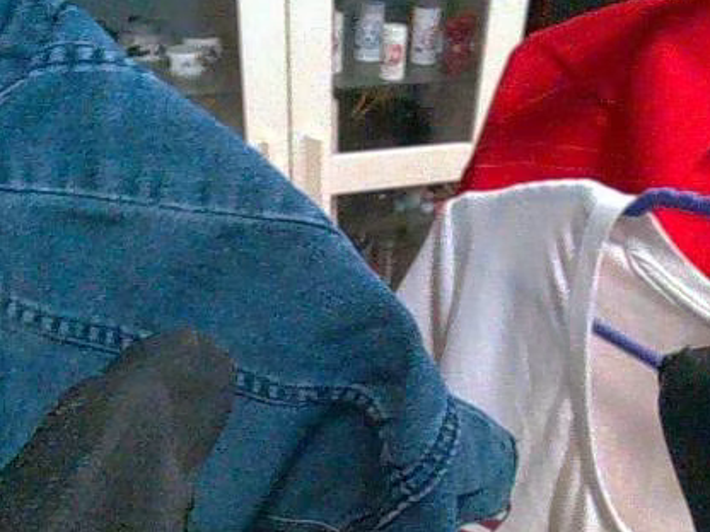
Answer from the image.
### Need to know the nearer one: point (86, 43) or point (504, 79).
point (86, 43)

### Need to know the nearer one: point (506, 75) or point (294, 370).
point (294, 370)

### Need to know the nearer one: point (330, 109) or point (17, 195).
point (17, 195)

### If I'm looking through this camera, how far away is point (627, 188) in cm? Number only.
39.5

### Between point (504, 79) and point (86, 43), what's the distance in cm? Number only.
30.0

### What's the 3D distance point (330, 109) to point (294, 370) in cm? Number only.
80.1

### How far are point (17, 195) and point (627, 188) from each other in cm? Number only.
31.5

